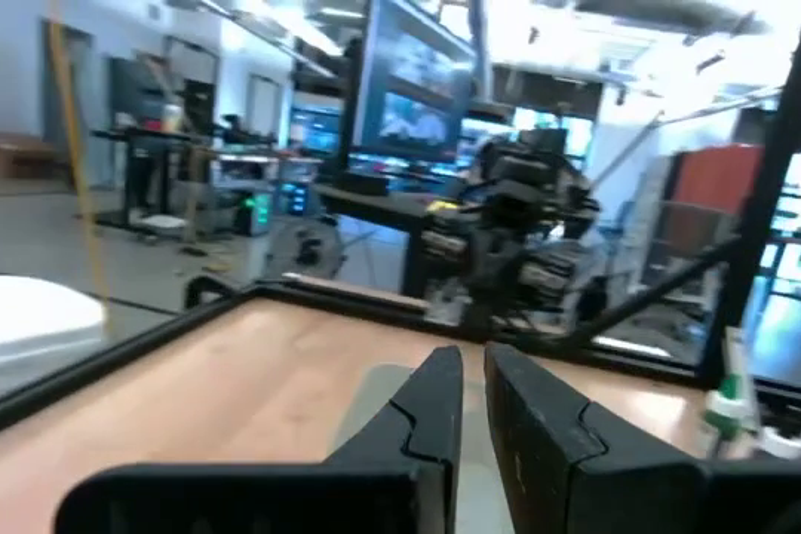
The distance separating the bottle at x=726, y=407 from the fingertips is 44.1cm.
